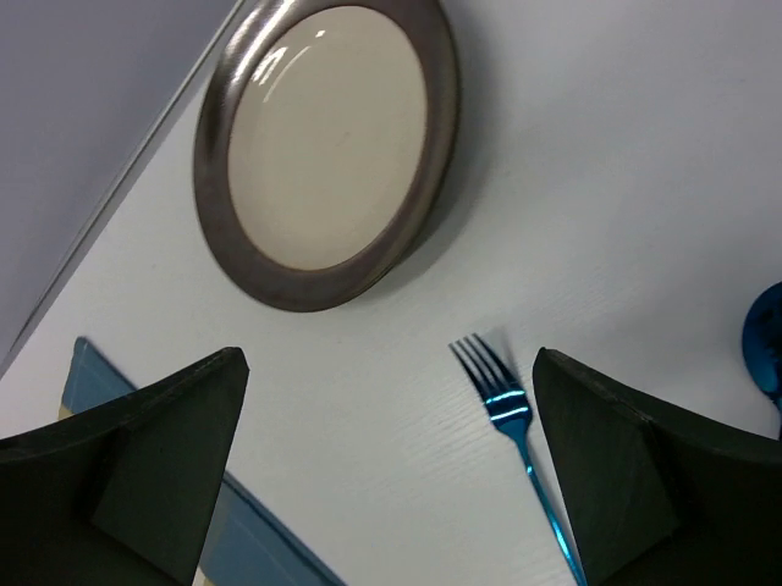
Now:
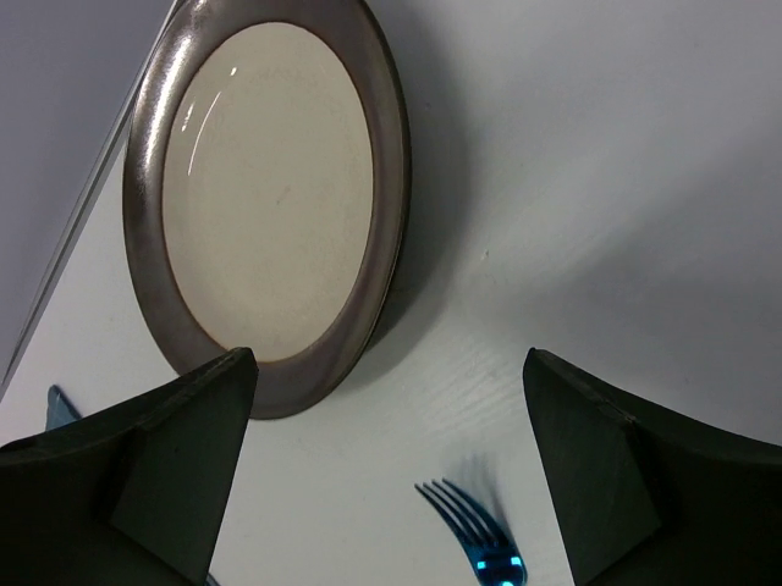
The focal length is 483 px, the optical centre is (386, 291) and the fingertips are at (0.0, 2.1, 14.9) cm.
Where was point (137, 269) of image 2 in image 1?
[203, 198]
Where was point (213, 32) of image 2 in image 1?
[310, 3]
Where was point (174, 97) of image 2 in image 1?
[266, 42]
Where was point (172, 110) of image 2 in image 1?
[262, 52]
